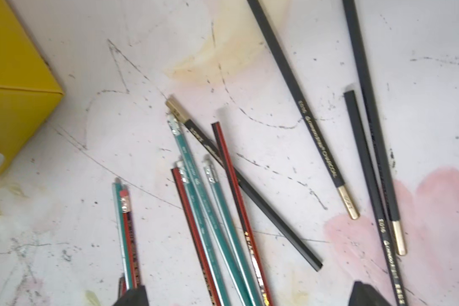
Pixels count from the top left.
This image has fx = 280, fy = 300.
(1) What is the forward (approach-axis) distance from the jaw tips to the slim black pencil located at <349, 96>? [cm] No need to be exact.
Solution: 13 centimetres.
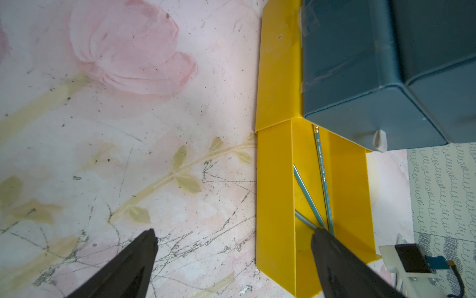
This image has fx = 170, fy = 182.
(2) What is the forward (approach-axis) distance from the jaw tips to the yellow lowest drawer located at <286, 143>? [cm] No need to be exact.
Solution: 10 centimetres.
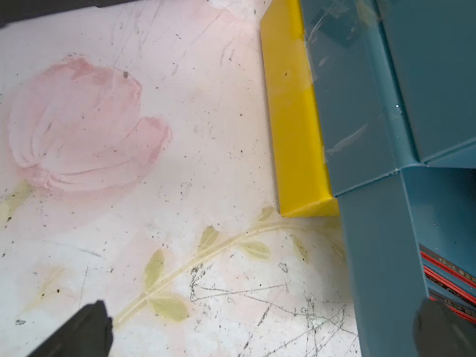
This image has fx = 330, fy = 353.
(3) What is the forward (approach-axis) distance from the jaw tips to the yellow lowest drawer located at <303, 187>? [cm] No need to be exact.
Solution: 15 centimetres.
